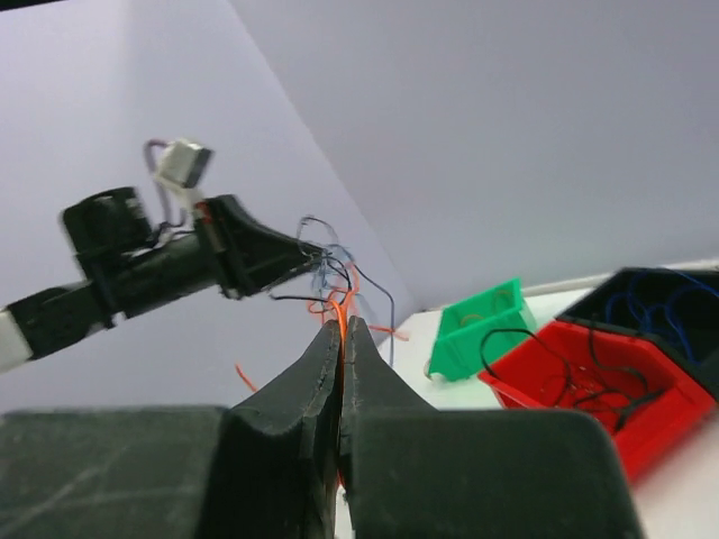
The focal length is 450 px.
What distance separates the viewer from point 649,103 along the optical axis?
57.4cm

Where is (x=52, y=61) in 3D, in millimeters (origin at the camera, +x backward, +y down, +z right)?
(-769, -371, -542)

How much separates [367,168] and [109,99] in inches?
20.63

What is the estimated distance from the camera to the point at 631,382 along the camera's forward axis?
43.0 centimetres

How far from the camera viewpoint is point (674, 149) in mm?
583

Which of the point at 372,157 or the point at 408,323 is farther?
the point at 408,323

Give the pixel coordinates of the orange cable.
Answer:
(342,322)

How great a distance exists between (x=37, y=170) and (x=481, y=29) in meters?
0.75

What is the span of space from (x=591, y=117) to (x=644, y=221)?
0.18 metres

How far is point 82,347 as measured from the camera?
2.399ft

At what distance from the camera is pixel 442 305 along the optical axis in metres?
1.08

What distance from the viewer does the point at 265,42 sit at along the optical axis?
1003 mm

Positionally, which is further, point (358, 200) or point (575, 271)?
point (358, 200)

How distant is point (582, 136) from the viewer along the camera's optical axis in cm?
65.2

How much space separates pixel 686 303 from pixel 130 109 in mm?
929

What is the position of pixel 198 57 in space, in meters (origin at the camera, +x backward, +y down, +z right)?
(-0.925, -0.452, -0.343)

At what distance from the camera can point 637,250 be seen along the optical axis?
688mm

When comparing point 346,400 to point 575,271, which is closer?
point 346,400
